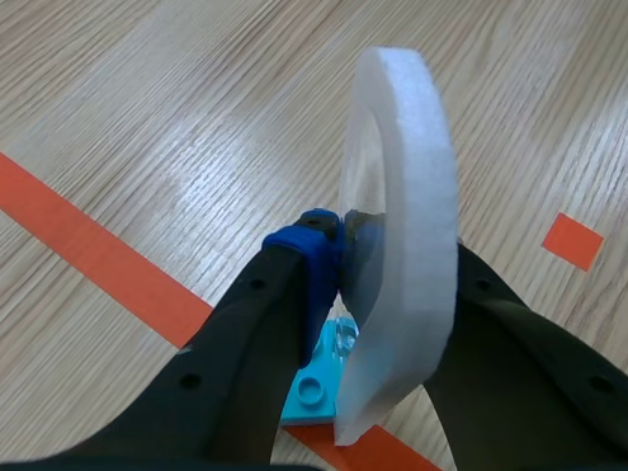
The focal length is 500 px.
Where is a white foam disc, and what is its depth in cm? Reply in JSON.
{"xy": [407, 191], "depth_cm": 7.4}
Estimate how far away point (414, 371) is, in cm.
8.1
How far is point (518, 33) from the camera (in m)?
0.263
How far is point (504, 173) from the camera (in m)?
0.225
